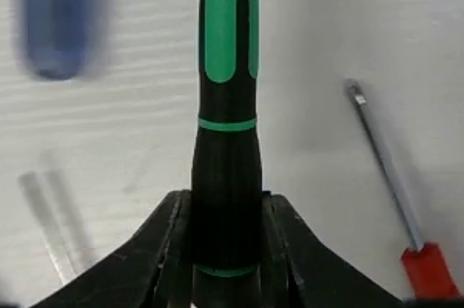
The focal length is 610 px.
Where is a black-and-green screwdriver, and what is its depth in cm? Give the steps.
Position in the image: (228, 64)
Edge pixels: (199, 37), (258, 37)
Apparent size = 258 - 199 = 59 px
Physical size ≈ 1.2 cm
Distance from the camera = focal length * physical size / apparent size = 610 * 1.2 / 59 = 12.4 cm
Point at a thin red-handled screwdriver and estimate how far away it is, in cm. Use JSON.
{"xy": [417, 254], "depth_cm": 18.1}
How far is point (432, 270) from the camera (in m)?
0.18
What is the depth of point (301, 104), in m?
0.18
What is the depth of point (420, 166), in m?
0.18
